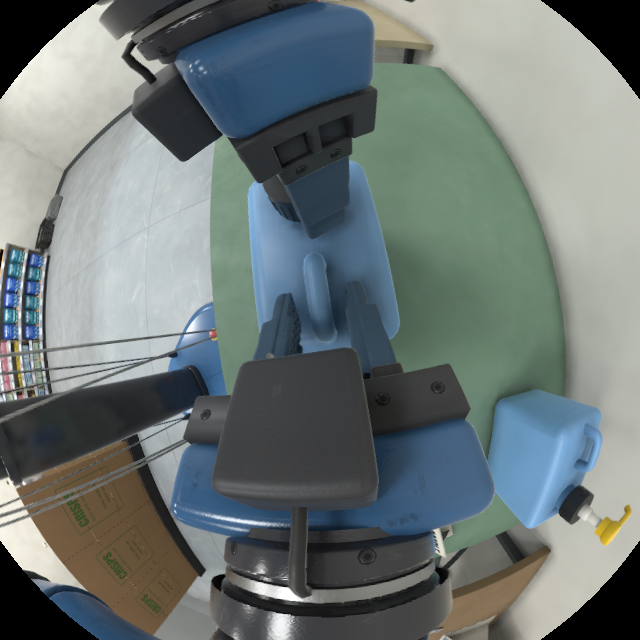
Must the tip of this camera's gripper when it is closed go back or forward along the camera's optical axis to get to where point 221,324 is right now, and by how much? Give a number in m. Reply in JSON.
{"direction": "forward", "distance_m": 0.206}

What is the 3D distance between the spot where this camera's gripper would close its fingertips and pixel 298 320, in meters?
0.02

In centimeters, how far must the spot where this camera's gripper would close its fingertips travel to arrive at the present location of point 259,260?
6.6

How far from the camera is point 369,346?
9.7cm

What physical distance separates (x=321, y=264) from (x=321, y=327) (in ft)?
0.13

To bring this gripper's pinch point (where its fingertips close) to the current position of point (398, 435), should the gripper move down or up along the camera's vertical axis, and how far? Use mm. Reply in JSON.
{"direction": "down", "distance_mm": 42}

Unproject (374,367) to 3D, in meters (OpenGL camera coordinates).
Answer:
(0.021, -0.018, -0.086)

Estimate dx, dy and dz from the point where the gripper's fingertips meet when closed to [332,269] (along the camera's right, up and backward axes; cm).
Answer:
(0.8, 2.7, -1.4)

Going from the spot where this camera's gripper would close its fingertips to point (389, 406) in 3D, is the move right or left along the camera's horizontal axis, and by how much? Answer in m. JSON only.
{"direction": "right", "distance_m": 0.019}

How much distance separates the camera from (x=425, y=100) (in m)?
0.34

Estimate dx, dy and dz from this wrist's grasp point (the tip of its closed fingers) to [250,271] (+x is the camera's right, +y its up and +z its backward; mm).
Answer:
(-113, 68, -204)

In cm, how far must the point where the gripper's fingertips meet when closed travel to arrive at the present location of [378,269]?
5.1

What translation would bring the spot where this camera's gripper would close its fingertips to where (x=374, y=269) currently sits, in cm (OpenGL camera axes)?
(3.9, 2.7, -1.0)

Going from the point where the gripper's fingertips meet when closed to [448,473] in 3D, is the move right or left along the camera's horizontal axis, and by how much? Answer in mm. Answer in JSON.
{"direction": "right", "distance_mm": 30}

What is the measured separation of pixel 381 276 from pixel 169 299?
1.41 meters

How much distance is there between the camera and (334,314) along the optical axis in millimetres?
170

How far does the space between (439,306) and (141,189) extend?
7.196 feet

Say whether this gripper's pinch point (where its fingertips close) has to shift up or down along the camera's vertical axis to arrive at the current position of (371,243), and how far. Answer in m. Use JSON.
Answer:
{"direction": "up", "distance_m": 0.048}

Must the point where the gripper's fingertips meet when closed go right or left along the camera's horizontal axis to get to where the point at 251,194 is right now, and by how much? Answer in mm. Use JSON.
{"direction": "left", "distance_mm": 64}

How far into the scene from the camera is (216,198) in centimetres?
37.9
